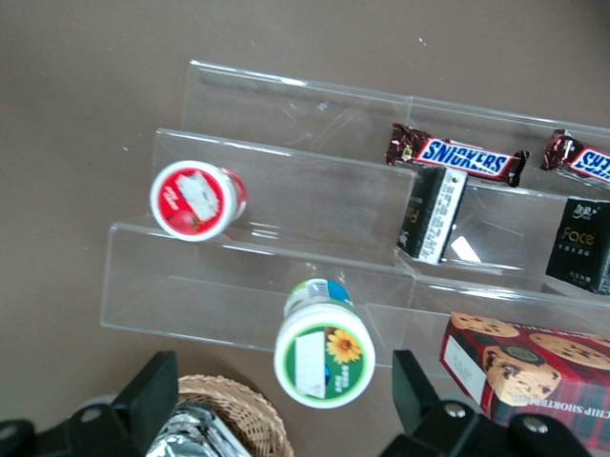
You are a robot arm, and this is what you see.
Of the point at 200,156 and the point at 92,256, the more remote from the camera is the point at 92,256.
The camera sees the point at 466,347 at a depth of 10 inches.
The image puts the point at 193,196 at a depth of 10 inches.
From the lens, the point at 132,102 is about 16 inches away.
The distance from the camera to the point at 443,442 is 3 inches.
The point at 404,18 sits 16 inches from the camera.
In the real scene, the point at 200,156 and the point at 404,18 are separated by 11 inches, point to point.
